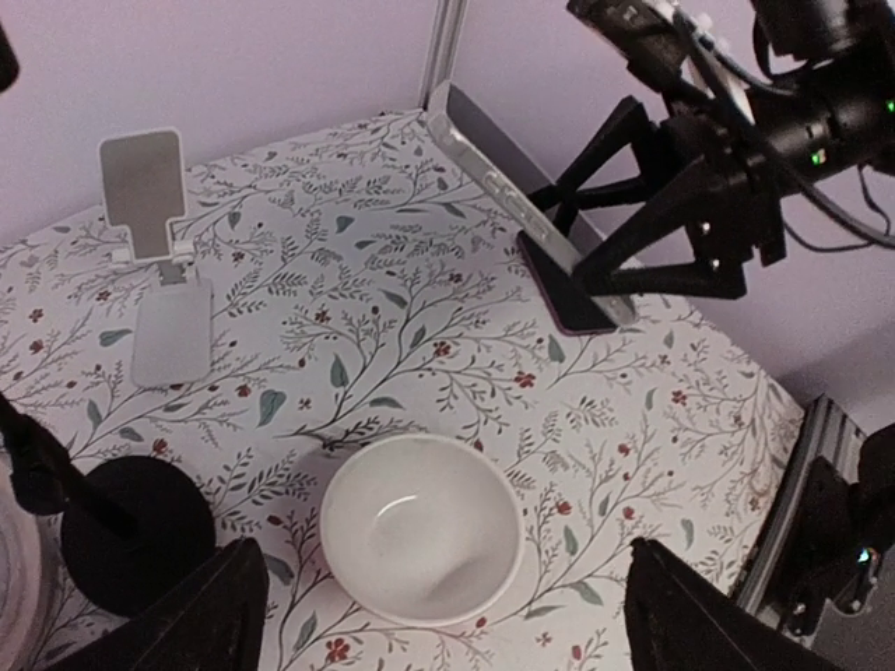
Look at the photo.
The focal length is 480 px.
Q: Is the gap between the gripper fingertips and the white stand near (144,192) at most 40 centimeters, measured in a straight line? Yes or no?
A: Yes
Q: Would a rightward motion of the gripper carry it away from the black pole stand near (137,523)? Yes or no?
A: Yes
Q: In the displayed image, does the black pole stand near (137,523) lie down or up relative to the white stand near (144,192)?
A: down
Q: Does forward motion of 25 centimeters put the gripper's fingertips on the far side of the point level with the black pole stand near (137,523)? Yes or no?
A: Yes
